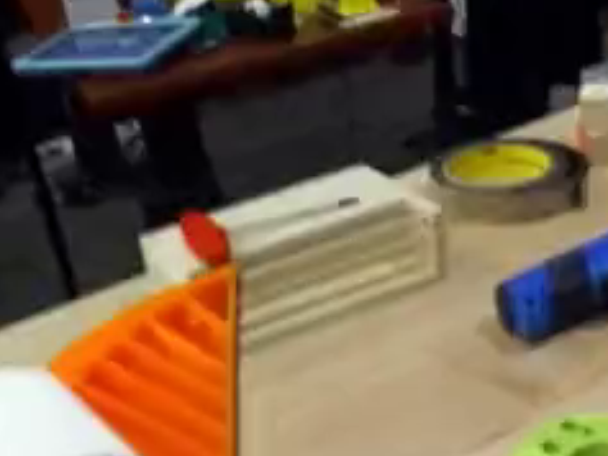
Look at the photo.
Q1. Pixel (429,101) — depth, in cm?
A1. 346.8 cm

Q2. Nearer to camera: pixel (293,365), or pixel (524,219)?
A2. pixel (293,365)

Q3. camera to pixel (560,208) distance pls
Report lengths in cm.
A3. 71.6 cm

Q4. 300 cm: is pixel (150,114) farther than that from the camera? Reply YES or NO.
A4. NO

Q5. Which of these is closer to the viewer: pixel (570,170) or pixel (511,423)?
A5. pixel (511,423)

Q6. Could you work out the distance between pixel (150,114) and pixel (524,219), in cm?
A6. 99.2 cm

